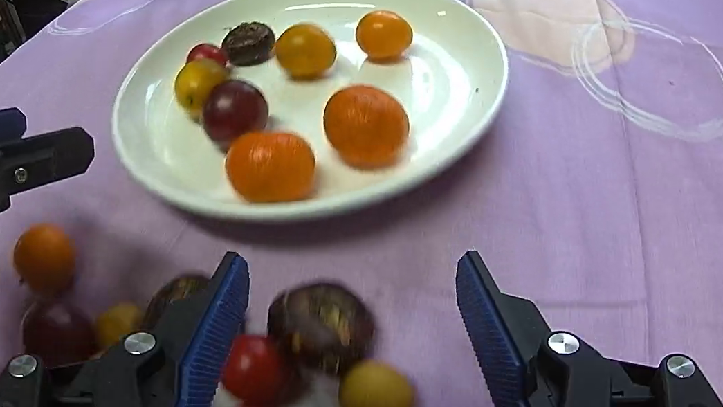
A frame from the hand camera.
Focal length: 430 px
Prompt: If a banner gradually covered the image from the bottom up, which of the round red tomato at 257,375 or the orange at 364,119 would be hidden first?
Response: the round red tomato

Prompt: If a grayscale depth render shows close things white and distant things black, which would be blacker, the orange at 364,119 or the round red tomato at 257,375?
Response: the orange

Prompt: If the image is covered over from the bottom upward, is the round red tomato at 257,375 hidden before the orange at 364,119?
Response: yes

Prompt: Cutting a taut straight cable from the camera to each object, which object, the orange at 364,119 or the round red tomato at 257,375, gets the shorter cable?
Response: the round red tomato

